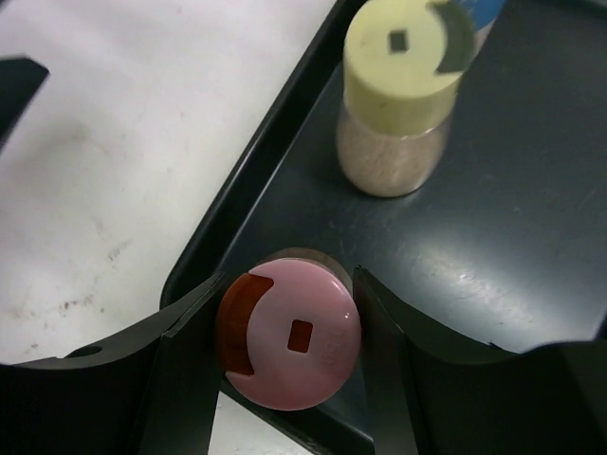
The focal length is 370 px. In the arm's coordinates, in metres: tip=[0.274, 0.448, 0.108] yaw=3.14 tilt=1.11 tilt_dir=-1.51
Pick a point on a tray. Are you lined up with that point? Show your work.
Tray: at (496, 248)
Spot straight below the gripper: (292, 279)
Gap right in the picture ≈ 0.108 m
Gap up in the picture ≈ 0.023 m
Picture right, in the arm's axes = (cos(yaw), sin(yaw)) = (cos(3.14), sin(3.14)) = (-1.000, 0.002)
Picture up, in the arm's axes = (-sin(yaw), cos(yaw)) = (-0.002, -1.000)
Move = gap right × picture right + gap up × picture up = 0.108 × (-1.000, 0.002) + 0.023 × (-0.002, -1.000) = (-0.108, -0.023) m
New position = tip + move = (0.274, 0.448) + (-0.108, -0.023) = (0.166, 0.425) m
Length of the move = √((-0.108)² + (-0.023)²) = 0.110 m
Lined up (within 0.02 m)? 0.110 ≥ 0.02, so no
